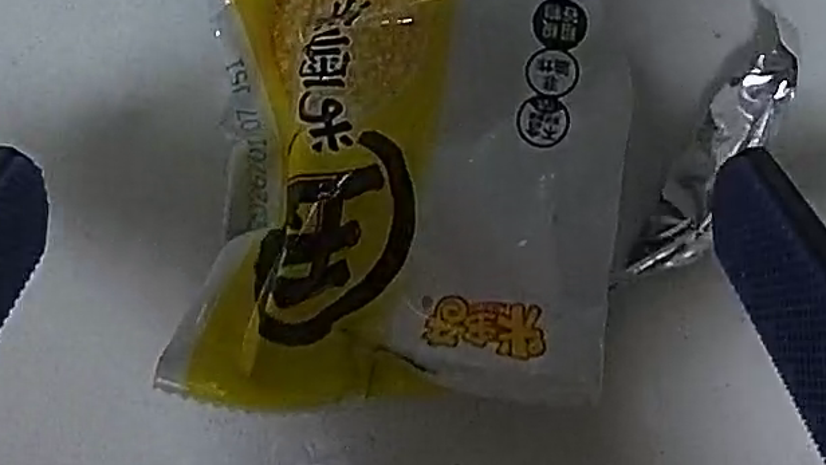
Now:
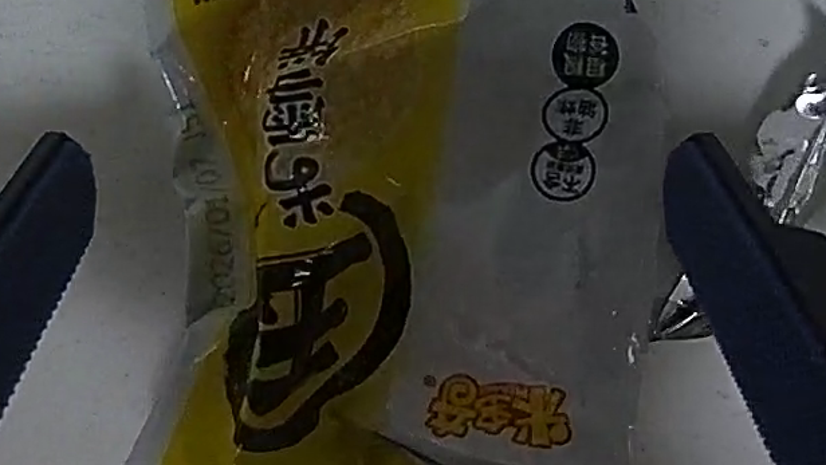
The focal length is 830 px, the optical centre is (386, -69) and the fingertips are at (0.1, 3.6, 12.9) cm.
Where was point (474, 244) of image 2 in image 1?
[468, 181]
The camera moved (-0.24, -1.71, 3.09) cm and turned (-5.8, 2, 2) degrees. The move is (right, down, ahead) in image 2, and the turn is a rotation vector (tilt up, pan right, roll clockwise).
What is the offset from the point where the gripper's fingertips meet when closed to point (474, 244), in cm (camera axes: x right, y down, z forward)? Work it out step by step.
Match in image 1: (468, 181)
Lens distortion: large, but it mostly cancels out here
Without the rotation = (468, 181) rotated by (5.8, -2, -2) degrees = (444, 89)
Shift in y = 89 − 244 = -155 px
Pixels from centre = 89 − (-69) = 158 px
Depth = (focal length × move down − pixels from centre × move ahead) ÷ shift = (830 × (-1.71) − 158 × 3.09) ÷ (-155) = (-1419.3 − 488.22) ÷ (-155) = -1907.52 ÷ (-155) = 12.3 cm
Right of the camera ≈ 1.4 cm
Down from the camera ≈ 4.9 cm
Offset = (right, down, depth) − fingertips = (1.4, 4.9, 12.3) − (0.1, 3.6, 12.9) = (1.3, 1.3, -0.6) cm
Between the fingers? maybe
